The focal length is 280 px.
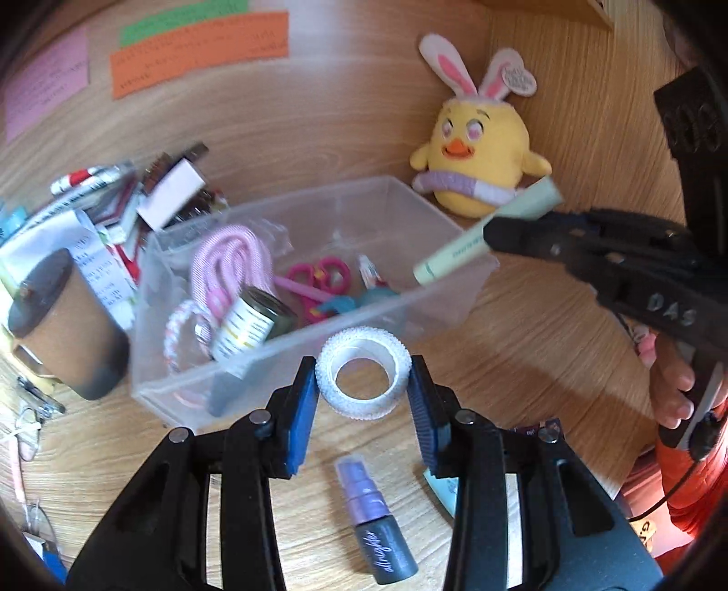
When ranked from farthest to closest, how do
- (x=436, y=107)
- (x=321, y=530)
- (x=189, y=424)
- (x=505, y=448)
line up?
(x=436, y=107) > (x=189, y=424) > (x=321, y=530) > (x=505, y=448)

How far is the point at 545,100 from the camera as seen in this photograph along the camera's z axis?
0.260 m

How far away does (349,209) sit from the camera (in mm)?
287

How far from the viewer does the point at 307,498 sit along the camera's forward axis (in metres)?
0.142

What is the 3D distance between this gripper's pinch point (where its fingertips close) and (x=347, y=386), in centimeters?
7.9

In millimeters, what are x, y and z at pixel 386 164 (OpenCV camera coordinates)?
(34, -201, 397)

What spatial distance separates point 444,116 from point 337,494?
1.403 feet

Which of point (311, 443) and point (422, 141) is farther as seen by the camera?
point (422, 141)

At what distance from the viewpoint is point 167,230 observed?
0.204 metres

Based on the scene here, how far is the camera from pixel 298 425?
76 millimetres

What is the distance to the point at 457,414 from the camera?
0.079m

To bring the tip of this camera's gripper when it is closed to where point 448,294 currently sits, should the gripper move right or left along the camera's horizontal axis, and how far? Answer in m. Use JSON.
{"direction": "right", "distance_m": 0.059}

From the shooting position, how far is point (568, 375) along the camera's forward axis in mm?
208

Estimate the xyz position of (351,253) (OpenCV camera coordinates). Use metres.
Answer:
(-0.014, -0.045, 0.304)

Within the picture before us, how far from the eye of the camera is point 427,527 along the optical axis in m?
0.130

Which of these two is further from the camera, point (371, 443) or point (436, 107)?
point (436, 107)

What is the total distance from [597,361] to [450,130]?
332 millimetres

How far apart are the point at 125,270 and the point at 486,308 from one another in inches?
14.24

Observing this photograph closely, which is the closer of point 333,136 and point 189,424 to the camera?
point 189,424

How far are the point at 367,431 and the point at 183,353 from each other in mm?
138

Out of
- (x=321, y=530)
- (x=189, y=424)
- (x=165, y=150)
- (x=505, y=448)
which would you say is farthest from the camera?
(x=165, y=150)

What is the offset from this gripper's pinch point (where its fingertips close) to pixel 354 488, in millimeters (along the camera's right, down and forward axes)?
(-5, 78, 5)

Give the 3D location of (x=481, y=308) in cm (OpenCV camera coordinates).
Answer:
(11.8, 1.4, 26.3)

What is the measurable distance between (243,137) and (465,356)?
0.335 meters

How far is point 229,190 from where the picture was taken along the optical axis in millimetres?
307

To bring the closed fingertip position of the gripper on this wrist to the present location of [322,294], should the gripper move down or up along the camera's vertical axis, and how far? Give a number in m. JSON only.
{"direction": "up", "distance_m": 0.035}

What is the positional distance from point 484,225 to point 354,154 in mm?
293
